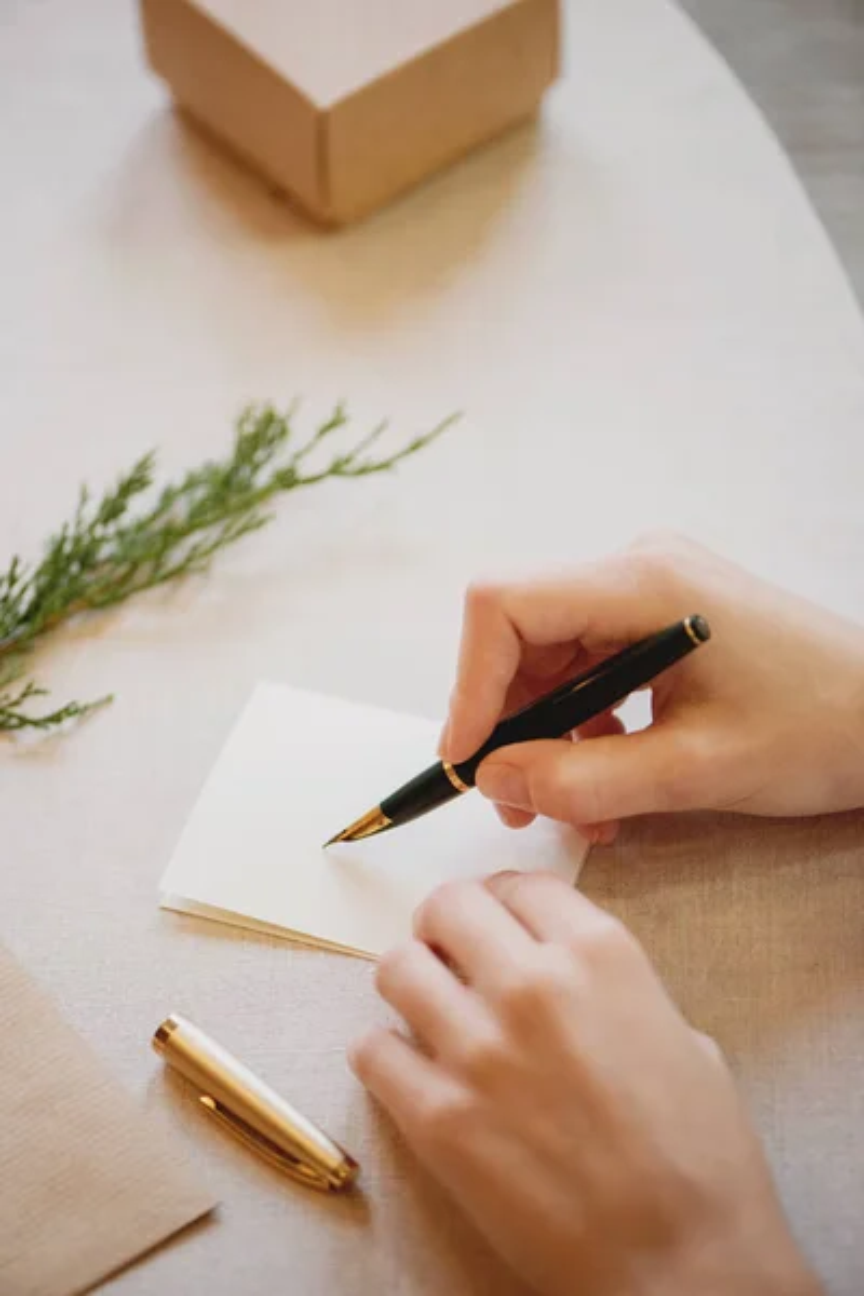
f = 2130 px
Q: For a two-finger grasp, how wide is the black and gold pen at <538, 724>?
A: 0.010 meters
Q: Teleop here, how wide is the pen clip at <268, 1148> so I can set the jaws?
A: 0.004 meters
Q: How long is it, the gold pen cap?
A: 0.062 meters
